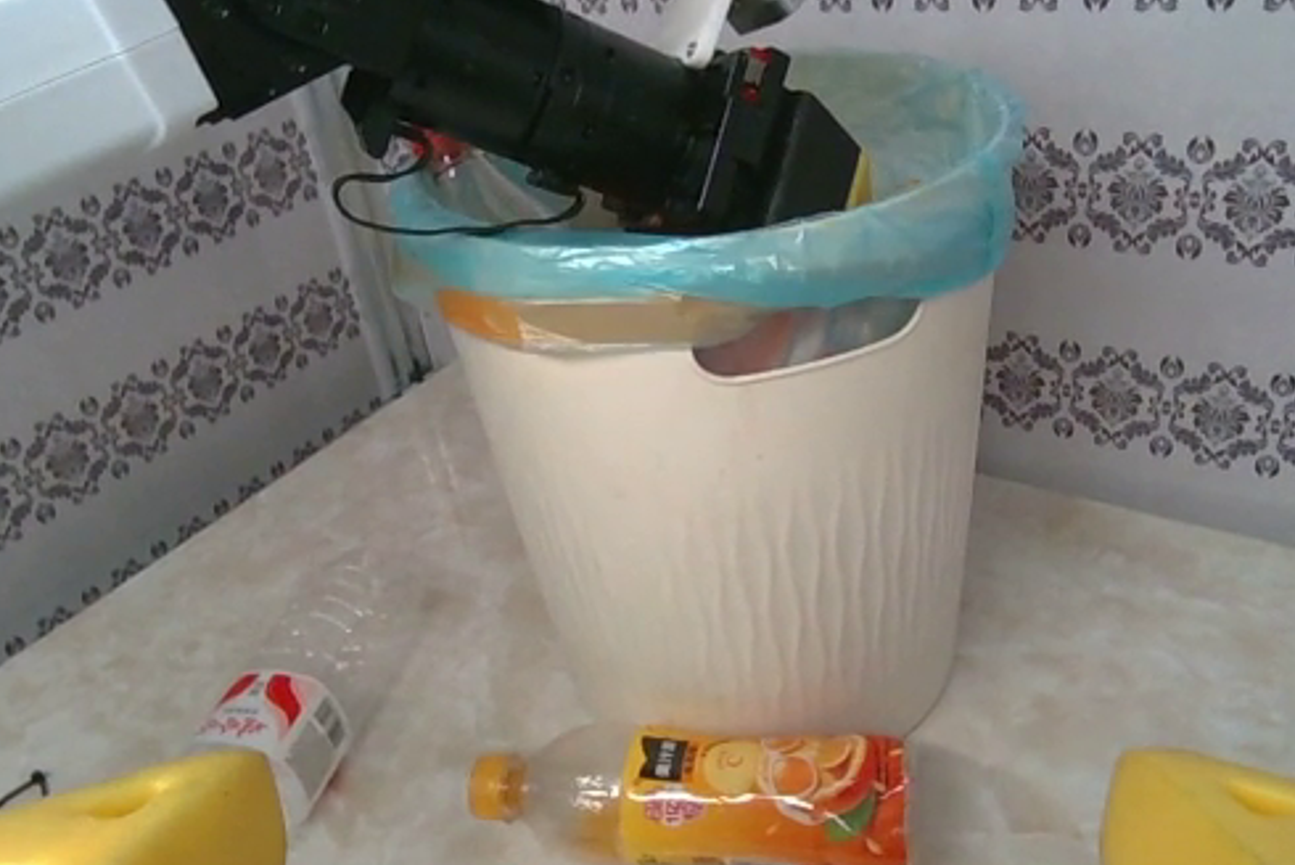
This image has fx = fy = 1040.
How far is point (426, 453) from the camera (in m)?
0.830
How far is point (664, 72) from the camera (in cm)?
36.1
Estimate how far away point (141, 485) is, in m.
0.803
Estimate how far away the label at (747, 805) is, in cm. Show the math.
Physical span ≈ 12.1 cm
Edges: (622, 801), (905, 811)
Apparent span = √((905 − 622)² + (811 − 801)²) = 283 px
Depth = focal length × physical span ÷ apparent span = 1040 × 12.1 ÷ 283 = 44.5 cm
